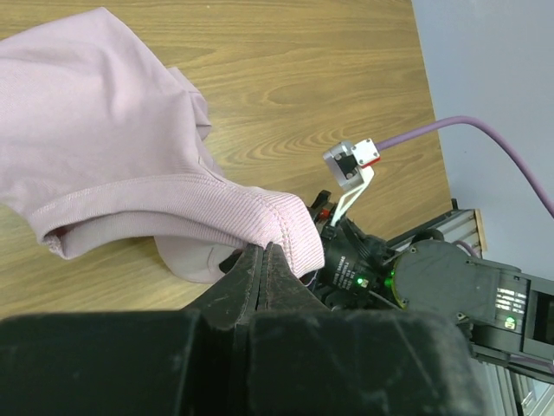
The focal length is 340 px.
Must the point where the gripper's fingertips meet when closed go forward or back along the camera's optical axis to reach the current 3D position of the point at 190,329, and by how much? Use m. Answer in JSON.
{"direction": "back", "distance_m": 0.113}

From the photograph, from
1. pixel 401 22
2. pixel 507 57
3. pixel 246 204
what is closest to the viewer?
pixel 246 204

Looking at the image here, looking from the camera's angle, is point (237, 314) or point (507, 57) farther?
point (507, 57)

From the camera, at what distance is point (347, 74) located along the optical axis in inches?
21.15

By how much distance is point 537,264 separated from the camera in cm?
64.0

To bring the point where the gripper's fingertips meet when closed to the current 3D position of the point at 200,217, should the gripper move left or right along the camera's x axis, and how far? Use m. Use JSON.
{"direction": "left", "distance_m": 0.034}

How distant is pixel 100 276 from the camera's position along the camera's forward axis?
0.35 meters

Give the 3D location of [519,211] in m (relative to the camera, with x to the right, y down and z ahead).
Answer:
(0.454, -0.002, 0.632)

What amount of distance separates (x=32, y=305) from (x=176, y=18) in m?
0.34

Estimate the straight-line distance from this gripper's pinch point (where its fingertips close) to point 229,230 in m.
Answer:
0.02

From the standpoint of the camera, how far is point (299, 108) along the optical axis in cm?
48.6

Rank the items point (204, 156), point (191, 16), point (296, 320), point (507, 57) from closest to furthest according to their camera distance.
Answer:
point (296, 320)
point (204, 156)
point (191, 16)
point (507, 57)

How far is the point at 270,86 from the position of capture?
0.46 metres

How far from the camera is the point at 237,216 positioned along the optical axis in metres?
0.15

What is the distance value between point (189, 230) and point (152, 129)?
0.19 m

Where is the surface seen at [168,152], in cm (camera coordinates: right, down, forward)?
(-10.7, -5.8, 32.5)

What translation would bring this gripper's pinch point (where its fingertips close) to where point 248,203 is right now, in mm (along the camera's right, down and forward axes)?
(-8, -21, 7)

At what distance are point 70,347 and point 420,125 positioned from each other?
688mm

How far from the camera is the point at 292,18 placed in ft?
1.59

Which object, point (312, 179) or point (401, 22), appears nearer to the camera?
point (312, 179)

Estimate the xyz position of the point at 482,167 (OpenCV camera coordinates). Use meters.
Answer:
(0.398, -0.089, 0.658)

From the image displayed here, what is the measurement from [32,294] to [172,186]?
0.760ft

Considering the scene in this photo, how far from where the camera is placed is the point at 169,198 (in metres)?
0.19

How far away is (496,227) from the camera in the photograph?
2.221ft

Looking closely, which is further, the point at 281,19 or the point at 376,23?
the point at 376,23

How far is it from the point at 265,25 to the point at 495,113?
1.452 ft

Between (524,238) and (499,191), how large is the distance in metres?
0.10
